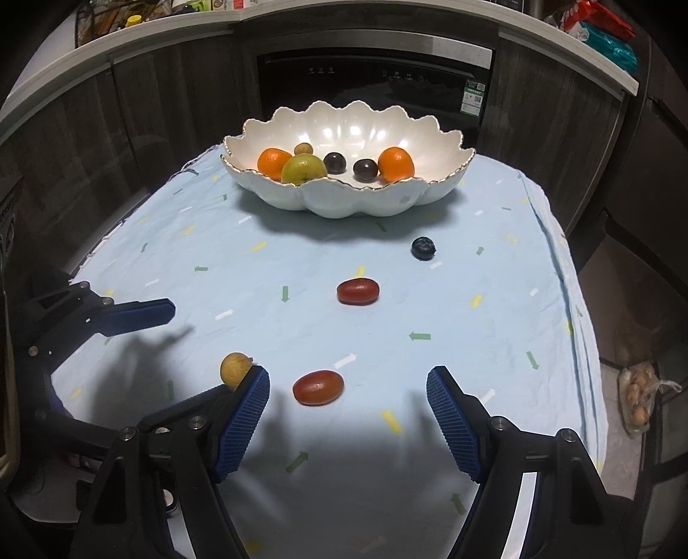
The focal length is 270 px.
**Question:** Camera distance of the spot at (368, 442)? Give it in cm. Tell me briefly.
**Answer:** It's 13.2cm away.

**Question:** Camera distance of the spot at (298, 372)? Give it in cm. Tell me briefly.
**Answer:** It's 15.9cm away.

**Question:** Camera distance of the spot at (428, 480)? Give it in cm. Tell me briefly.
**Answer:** It's 11.6cm away.

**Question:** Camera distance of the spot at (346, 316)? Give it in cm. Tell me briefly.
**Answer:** It's 18.5cm away.

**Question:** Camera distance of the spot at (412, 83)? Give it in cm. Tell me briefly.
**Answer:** It's 43.2cm away.

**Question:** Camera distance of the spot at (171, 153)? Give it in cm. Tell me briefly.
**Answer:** It's 45.0cm away.

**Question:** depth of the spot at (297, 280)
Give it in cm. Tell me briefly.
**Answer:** 20.5cm from the camera.

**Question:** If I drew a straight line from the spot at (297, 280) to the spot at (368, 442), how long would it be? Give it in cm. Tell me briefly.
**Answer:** 13.0cm

